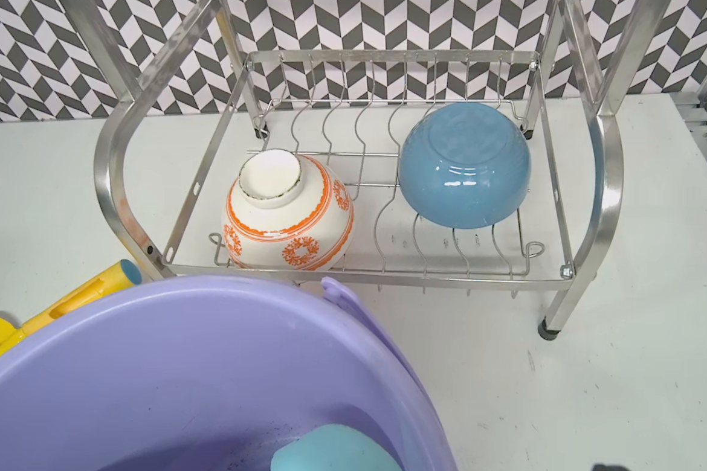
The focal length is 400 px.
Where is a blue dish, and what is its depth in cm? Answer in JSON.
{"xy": [463, 151], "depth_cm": 31.6}
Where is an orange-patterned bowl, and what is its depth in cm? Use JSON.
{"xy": [289, 221], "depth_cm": 29.4}
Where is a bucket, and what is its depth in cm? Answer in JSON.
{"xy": [180, 378], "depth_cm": 20.1}
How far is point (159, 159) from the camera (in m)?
0.487
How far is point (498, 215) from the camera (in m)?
0.326
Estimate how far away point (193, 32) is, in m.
0.331
